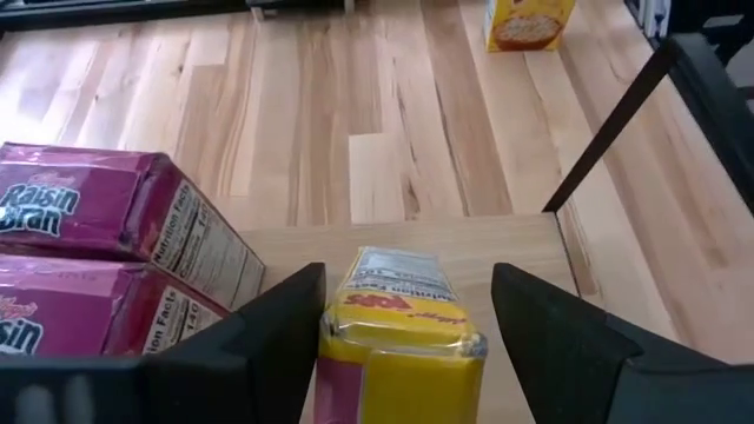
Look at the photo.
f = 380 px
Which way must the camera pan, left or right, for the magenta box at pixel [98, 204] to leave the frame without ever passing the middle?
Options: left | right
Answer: right
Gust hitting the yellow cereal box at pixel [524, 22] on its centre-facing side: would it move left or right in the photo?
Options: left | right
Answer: right
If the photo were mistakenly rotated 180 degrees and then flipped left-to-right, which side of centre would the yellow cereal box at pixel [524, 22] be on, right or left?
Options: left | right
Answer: right
